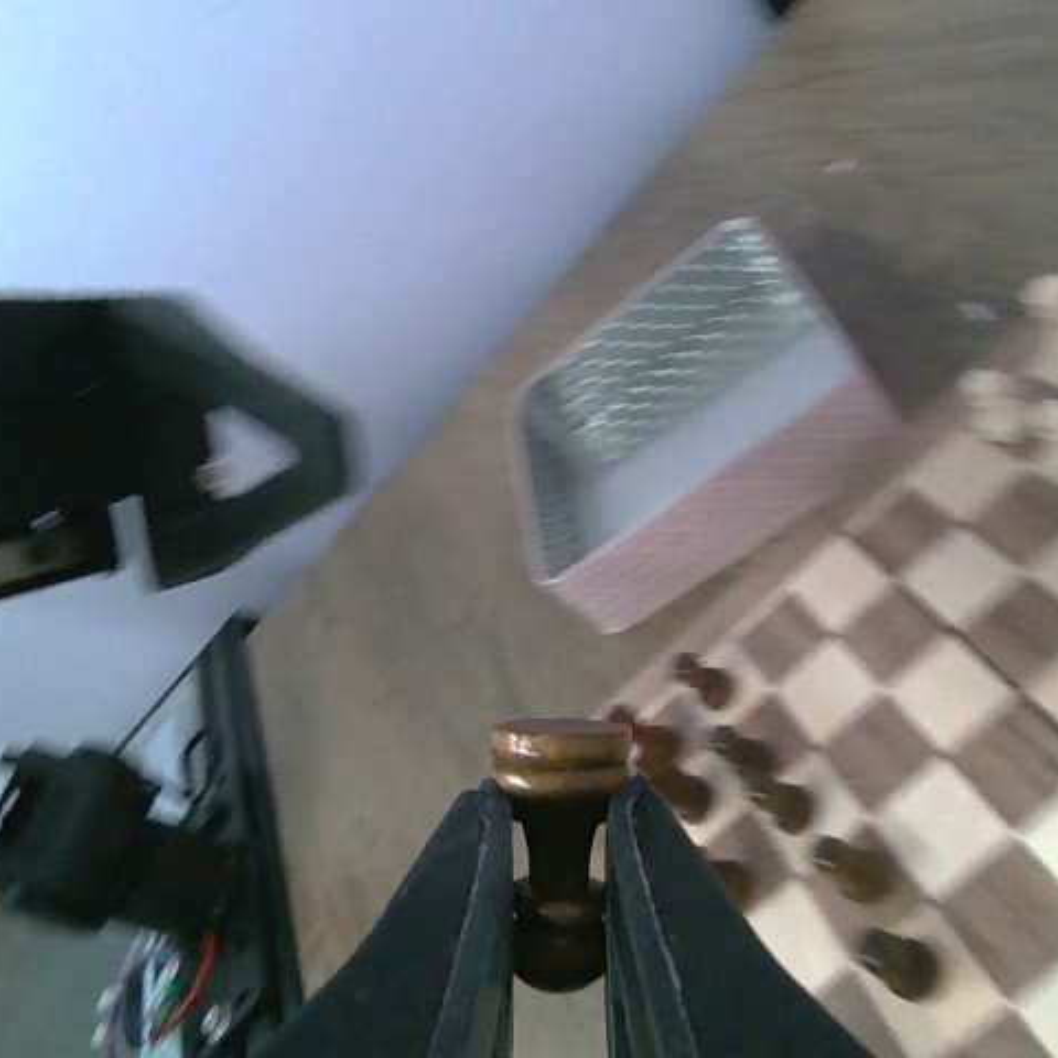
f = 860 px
[request] Distance from the dark brown pawn located at [904, 964] to the board located at [1001, 673] in cm? Roughly is fine. Spell it out.
[reply] nine centimetres
[request] How wide must the gripper open to fit around the dark brown pawn located at [904, 964] in cm? Roughly is fine. Spell it out.
[reply] two centimetres
[request] As seen in the photo, which lies farther from the camera: the board located at [1001, 673] or the dark brown pawn located at [904, 964]?
[reply] the board
